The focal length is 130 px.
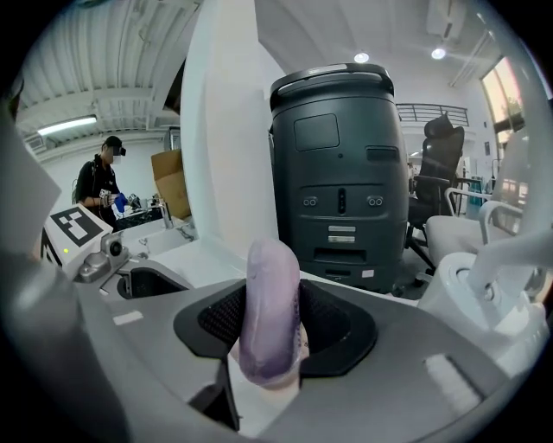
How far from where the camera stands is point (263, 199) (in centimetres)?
44.8

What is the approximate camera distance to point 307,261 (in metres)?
0.543

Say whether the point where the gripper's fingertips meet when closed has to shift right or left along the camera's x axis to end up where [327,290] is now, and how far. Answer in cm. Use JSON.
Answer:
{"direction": "right", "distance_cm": 3.6}

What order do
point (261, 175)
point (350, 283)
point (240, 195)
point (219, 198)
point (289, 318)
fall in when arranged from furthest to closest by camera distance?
1. point (350, 283)
2. point (261, 175)
3. point (240, 195)
4. point (219, 198)
5. point (289, 318)

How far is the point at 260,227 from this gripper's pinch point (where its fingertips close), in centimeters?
34.4

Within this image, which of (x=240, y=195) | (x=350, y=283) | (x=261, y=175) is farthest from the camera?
(x=350, y=283)

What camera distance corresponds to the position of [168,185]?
1045 millimetres

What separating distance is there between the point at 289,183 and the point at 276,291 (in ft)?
1.525

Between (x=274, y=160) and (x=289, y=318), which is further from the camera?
(x=274, y=160)

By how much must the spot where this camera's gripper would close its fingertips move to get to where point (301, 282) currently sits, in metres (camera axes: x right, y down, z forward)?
(0.024, -0.006, -0.020)

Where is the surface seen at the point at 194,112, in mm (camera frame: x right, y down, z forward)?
(-236, -297, 275)

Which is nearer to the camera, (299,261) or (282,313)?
(282,313)

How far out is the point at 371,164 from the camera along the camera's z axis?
1.189 ft

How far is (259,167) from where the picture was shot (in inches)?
16.53

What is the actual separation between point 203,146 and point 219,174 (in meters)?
0.084

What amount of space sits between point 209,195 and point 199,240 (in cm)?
12.7

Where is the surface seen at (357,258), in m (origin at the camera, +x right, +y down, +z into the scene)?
(0.315, 0.164, 0.456)

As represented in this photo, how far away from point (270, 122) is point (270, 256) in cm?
60.4

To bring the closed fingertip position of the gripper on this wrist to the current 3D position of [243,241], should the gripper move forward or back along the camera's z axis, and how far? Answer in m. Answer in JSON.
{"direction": "forward", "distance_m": 0.281}

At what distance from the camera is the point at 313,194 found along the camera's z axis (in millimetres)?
467

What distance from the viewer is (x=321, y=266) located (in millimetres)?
517

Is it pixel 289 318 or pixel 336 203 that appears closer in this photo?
pixel 289 318

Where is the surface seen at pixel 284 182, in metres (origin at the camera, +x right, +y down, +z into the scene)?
(0.028, -0.140, 0.514)

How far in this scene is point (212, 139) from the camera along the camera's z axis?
10.95 inches

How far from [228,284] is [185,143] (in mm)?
483

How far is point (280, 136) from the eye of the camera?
1.546ft

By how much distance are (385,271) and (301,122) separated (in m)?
0.670
